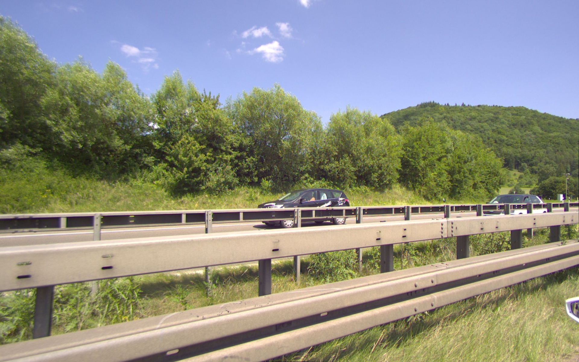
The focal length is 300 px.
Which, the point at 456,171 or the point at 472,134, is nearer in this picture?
the point at 456,171

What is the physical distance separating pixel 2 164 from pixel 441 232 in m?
25.3

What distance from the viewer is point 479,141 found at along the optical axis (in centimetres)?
4915

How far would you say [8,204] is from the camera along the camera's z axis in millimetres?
15952

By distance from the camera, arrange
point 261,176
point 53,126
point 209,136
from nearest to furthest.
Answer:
1. point 53,126
2. point 209,136
3. point 261,176

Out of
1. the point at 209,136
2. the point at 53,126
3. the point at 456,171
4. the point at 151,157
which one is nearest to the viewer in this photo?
the point at 53,126

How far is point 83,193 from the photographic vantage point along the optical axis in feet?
63.8

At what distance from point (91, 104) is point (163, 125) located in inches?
211

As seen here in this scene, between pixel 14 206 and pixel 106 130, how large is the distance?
7.20 metres

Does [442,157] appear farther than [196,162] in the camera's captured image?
Yes

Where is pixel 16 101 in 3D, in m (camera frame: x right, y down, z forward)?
(-20.37, -5.82, 21.95)

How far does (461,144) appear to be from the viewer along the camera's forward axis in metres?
42.2

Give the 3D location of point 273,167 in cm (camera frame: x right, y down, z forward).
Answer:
(-185, -154, 2976)

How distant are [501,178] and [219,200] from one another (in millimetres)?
47480

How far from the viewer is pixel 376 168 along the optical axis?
1367 inches

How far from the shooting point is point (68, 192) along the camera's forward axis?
18922mm

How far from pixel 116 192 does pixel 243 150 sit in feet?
34.4

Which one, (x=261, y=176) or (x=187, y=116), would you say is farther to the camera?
(x=261, y=176)

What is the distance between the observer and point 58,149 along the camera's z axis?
21447 mm

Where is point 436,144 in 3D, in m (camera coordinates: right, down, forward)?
(19.93, -5.20, 40.91)

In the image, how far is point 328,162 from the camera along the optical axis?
31.5 m

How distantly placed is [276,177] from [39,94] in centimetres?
1930

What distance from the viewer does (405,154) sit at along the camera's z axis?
39120mm
